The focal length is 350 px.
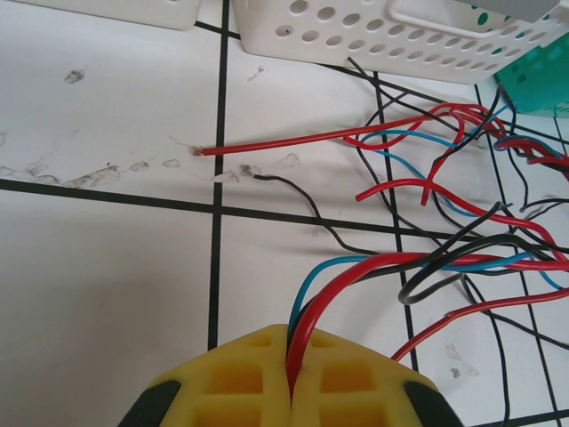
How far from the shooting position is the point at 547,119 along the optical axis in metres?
0.302

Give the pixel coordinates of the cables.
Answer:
[418, 262]

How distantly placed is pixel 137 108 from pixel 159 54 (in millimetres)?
32

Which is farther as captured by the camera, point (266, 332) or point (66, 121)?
point (66, 121)

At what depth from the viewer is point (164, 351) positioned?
128 millimetres

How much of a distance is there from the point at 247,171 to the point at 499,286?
168 millimetres

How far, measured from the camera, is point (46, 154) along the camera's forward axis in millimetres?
132

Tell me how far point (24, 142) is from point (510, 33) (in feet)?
0.833

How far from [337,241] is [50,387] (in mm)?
126

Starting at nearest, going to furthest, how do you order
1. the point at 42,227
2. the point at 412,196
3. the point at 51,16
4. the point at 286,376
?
the point at 286,376
the point at 42,227
the point at 51,16
the point at 412,196

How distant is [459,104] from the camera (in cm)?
24.9

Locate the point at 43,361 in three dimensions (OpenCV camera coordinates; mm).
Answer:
(-78, 47, 113)

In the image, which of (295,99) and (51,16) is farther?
(295,99)

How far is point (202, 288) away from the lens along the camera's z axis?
0.461 ft

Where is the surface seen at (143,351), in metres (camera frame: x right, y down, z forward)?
(-0.050, 0.049, 0.125)

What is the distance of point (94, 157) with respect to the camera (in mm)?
139

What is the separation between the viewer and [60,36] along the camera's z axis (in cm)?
14.8

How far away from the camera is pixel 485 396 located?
0.182 m
